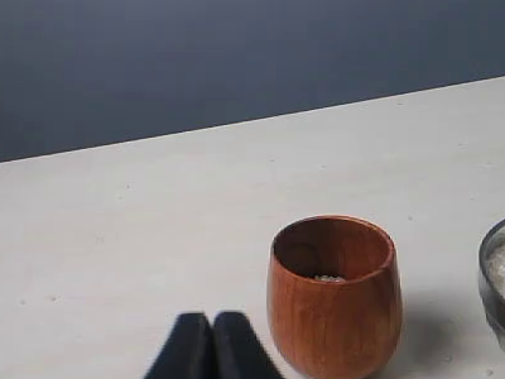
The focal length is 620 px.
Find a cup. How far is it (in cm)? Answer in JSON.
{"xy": [347, 298], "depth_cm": 31.6}
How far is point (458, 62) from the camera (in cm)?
102.7
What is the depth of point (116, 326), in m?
0.429
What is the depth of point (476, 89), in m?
0.733
